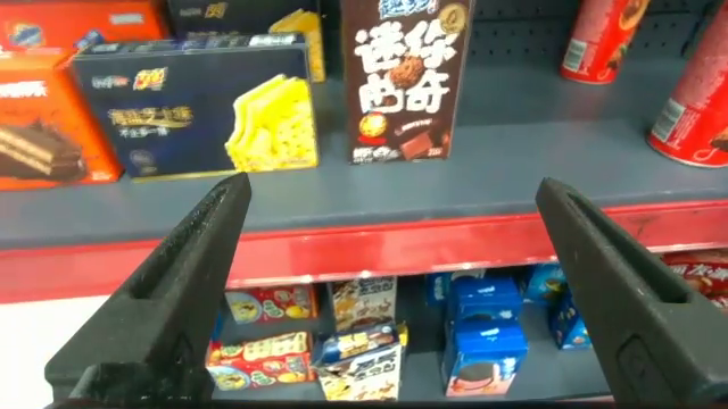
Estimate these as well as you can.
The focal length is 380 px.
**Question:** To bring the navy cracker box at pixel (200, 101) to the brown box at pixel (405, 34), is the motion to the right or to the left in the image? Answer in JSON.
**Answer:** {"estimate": "right"}

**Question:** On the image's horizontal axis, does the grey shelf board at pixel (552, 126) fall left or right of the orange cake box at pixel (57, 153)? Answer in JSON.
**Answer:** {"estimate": "right"}

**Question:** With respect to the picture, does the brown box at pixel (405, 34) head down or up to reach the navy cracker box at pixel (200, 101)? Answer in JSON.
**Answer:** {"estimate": "down"}

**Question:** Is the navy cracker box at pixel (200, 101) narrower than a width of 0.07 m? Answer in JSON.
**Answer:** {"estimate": false}

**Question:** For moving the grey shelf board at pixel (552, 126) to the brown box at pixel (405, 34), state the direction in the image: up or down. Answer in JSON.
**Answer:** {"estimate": "up"}

